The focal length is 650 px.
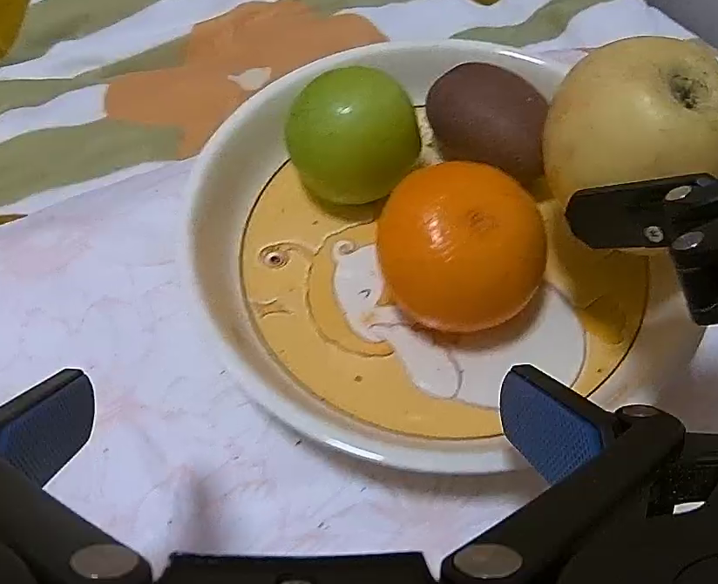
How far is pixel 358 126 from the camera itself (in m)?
0.236

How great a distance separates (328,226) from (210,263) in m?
0.054

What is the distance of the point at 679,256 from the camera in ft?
0.411

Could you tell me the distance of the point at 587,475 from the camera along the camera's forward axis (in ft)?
0.279

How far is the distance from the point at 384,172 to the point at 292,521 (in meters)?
0.131

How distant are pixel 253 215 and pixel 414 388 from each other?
99 millimetres

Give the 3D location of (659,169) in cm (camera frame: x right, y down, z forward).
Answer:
(8.9, -3.4, 17.5)

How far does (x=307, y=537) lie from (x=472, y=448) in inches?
2.35

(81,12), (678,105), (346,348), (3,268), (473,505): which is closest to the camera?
(678,105)

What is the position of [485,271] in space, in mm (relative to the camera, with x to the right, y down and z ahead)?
(40, -6, 203)

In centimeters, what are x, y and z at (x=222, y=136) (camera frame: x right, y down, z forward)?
(-5.5, -6.3, 25.5)

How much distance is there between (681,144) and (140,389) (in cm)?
20.0

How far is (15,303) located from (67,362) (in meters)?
0.043

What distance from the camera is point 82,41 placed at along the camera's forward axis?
0.651 metres

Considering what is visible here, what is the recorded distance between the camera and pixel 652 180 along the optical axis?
0.531ft

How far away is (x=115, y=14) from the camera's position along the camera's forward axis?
65.2cm

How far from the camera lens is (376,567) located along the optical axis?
0.218 feet

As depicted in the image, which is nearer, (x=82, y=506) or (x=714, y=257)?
(x=714, y=257)

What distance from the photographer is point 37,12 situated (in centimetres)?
65.5

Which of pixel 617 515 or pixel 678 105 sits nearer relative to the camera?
pixel 617 515

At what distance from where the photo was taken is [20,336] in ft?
0.794

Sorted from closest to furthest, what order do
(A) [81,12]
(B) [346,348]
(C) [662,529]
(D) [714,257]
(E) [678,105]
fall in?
(C) [662,529], (D) [714,257], (E) [678,105], (B) [346,348], (A) [81,12]

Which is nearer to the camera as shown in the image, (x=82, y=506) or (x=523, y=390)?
(x=523, y=390)
